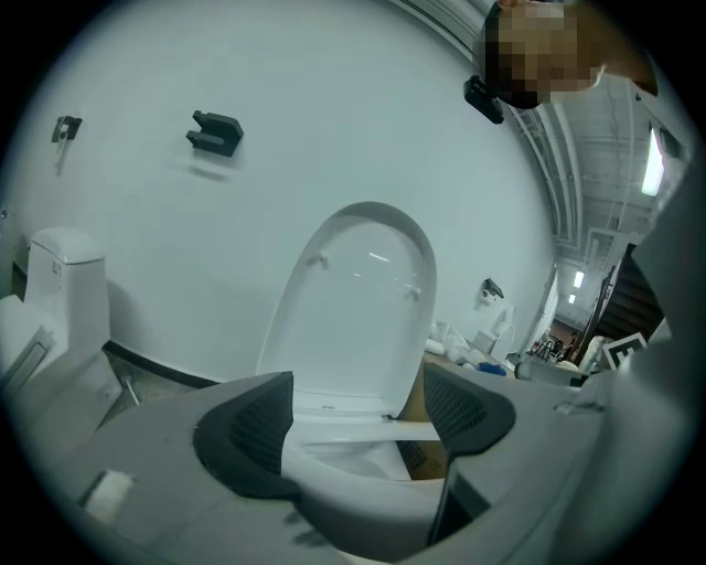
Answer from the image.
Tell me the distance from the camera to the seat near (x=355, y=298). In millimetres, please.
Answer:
376 millimeters
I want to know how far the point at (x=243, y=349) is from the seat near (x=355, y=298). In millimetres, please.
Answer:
554 millimeters
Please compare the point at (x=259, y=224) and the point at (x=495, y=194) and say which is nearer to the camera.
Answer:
the point at (x=259, y=224)
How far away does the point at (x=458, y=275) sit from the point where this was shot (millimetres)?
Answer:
900 millimeters
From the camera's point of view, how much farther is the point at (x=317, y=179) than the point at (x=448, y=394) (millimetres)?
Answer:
453 millimeters
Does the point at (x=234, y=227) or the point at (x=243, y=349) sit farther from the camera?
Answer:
the point at (x=243, y=349)
